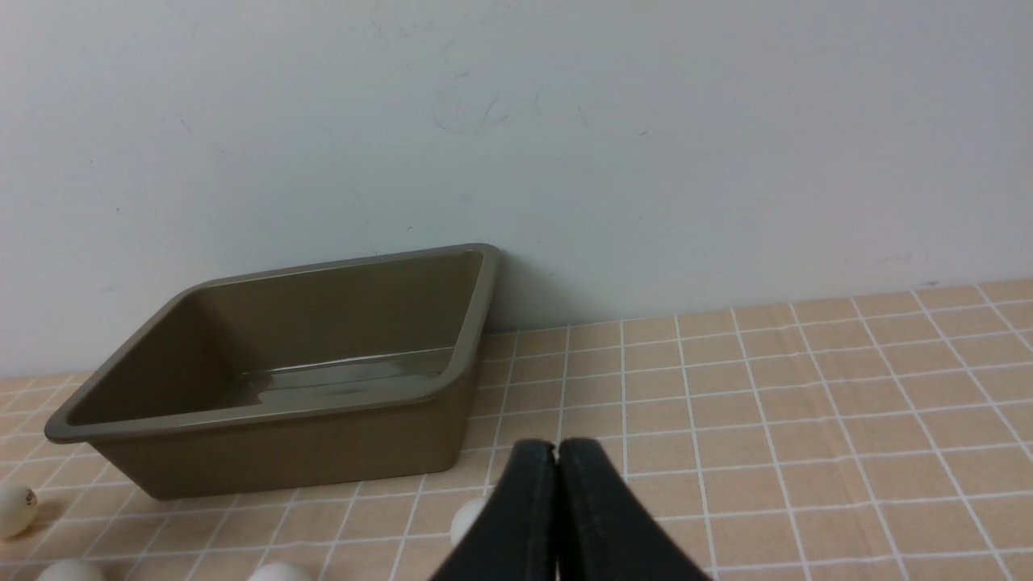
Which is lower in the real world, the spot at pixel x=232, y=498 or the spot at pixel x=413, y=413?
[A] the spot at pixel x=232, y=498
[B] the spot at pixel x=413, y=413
A
